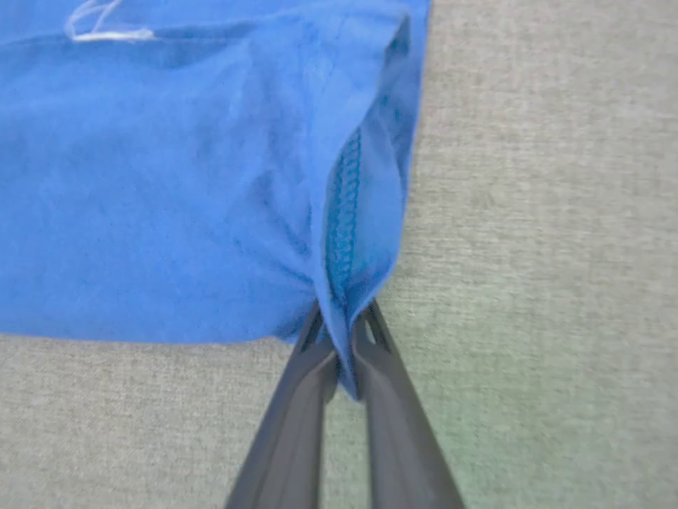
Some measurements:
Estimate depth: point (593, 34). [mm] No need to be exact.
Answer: 112
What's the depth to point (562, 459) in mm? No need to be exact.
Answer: 102
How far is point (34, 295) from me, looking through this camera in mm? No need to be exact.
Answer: 107
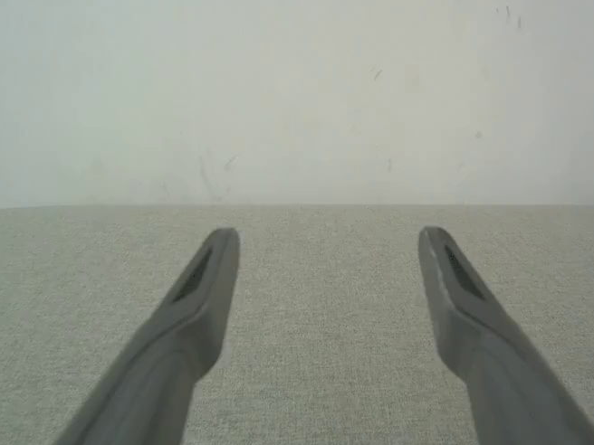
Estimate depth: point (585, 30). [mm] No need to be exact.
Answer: 515
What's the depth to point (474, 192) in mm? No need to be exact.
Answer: 648
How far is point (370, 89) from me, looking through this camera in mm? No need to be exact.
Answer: 562
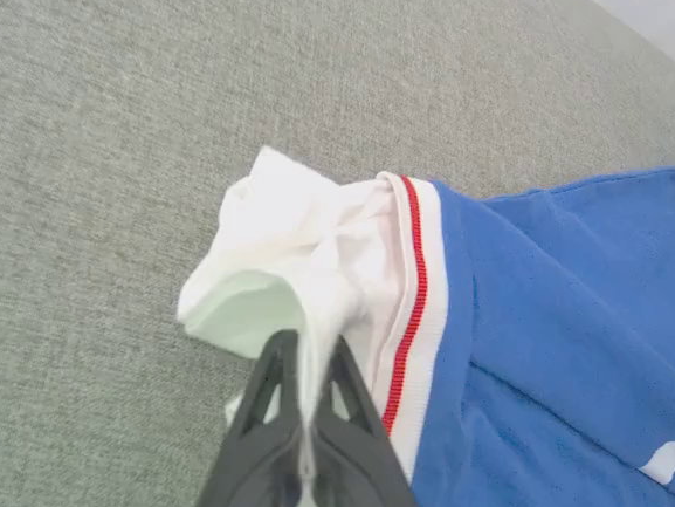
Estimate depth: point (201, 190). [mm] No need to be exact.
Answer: 166
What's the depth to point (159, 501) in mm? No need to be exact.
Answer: 139
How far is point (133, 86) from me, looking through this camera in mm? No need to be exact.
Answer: 168
